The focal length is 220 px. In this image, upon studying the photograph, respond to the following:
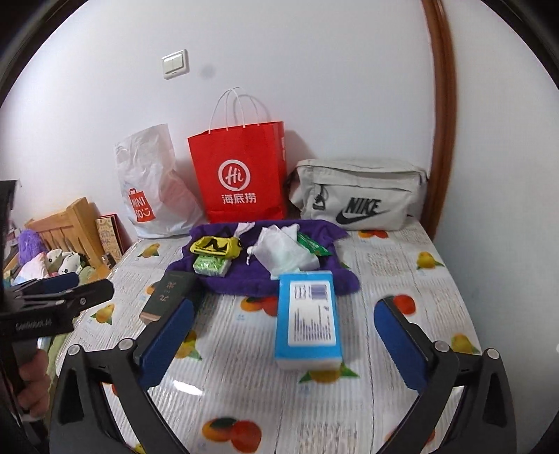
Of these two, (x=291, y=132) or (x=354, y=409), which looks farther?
(x=291, y=132)

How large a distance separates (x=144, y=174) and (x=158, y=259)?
9.05 inches

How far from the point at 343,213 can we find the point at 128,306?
0.56m

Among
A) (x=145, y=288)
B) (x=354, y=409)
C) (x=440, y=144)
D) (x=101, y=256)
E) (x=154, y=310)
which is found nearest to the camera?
(x=354, y=409)

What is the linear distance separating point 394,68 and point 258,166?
500 mm

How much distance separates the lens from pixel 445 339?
0.27 m

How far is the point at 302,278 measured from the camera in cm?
34.9

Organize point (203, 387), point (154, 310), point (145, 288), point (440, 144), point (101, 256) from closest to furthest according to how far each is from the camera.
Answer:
point (203, 387)
point (154, 310)
point (145, 288)
point (440, 144)
point (101, 256)

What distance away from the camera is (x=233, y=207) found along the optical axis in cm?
57.2

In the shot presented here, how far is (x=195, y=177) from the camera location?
0.64m

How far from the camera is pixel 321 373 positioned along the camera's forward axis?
266mm

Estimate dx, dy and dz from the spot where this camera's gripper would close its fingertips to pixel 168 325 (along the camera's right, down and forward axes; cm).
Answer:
(-5.5, 0.4, -4.6)

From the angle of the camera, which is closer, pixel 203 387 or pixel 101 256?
pixel 203 387

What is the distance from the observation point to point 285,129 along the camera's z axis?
55.5 cm

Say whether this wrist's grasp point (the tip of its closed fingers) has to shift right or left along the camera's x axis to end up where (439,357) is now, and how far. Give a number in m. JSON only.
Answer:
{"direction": "right", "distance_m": 0.059}

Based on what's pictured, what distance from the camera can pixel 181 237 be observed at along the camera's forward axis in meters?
0.59

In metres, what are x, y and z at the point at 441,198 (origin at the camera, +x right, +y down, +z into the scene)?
(0.519, -0.129, 0.564)

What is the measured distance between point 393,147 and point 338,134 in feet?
0.58

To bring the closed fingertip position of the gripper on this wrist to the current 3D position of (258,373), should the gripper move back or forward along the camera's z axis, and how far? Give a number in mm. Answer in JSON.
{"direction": "forward", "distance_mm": 144}

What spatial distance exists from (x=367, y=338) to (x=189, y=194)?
22.21 inches

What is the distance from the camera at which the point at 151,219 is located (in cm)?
51.7

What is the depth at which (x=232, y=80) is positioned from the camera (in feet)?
1.56

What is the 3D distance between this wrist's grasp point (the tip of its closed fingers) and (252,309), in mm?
269

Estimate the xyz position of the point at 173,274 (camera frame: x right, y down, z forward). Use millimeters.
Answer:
(-214, 71, 373)

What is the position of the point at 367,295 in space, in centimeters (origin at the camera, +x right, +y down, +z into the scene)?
(15.7, 11.1, 37.8)

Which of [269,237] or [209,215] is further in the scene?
[209,215]

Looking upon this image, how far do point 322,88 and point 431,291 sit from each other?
568 mm
